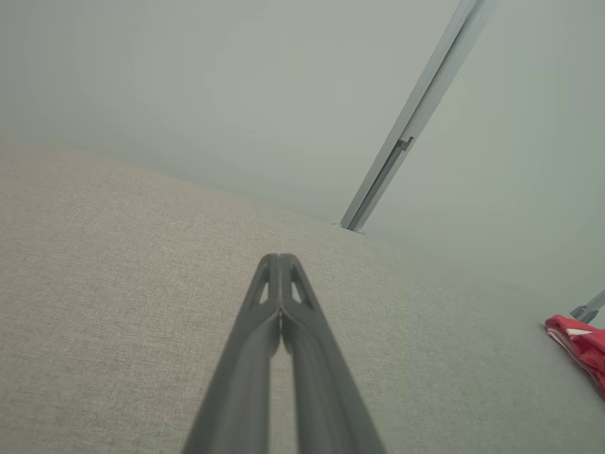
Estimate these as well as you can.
Determine whether the spot at [22, 46] or the spot at [432, 429] is closer to the camera. Reply in plain English.

the spot at [432, 429]

Determine whether the spot at [146, 288] or the spot at [246, 145] is closer to the camera. Reply in plain English.

the spot at [146, 288]

Determine whether the spot at [402, 415] or the spot at [593, 198] is closer to the camera. Reply in plain English.

the spot at [402, 415]

Depth reading at the spot at [123, 101]? Reply in plain English.

That's 60.2 cm.

Distance between the spot at [146, 288] and the spot at [402, 415] please
Reply in plain English.

About 22.5 cm.

Could you work out the distance between the spot at [123, 101] and the spot at [246, 145]? Reply in plain English.

Somewhere around 26.0 cm.

